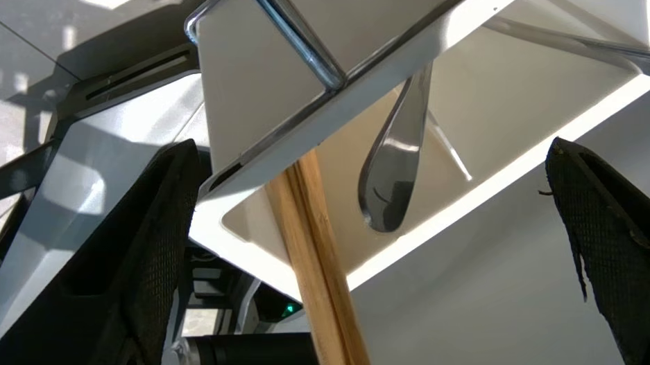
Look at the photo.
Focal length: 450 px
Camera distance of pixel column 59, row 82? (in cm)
65.6 cm.
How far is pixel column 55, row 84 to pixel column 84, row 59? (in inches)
2.3 in.
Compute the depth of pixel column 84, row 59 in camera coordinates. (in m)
0.645 m.
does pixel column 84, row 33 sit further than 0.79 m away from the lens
No.
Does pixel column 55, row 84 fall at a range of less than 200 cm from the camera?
Yes.
